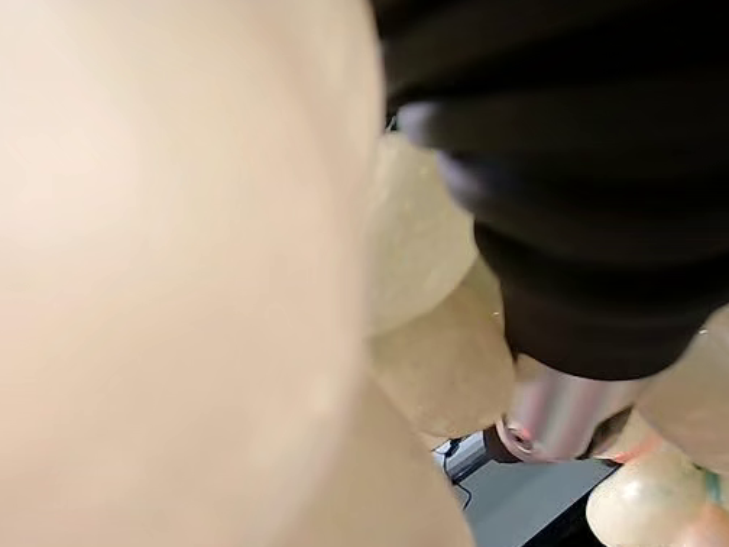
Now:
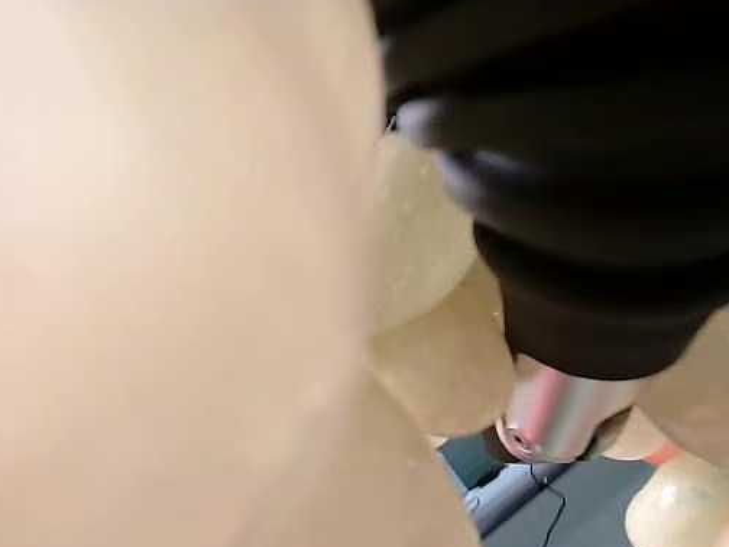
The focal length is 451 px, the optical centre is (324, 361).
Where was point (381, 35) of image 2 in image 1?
on the gripper
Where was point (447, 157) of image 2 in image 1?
on the gripper
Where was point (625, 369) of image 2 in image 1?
on the gripper
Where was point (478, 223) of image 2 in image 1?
on the gripper
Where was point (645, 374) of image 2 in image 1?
on the gripper
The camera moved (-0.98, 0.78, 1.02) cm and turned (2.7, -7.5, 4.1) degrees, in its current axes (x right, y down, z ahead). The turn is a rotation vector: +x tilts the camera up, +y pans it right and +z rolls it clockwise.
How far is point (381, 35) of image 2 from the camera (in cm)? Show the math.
Match in image 1: it moves with the camera, so can't triangulate
Estimated depth ≈ 6.0 cm
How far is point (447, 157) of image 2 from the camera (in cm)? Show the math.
Match in image 1: it moves with the camera, so can't triangulate
Estimated depth ≈ 6.8 cm
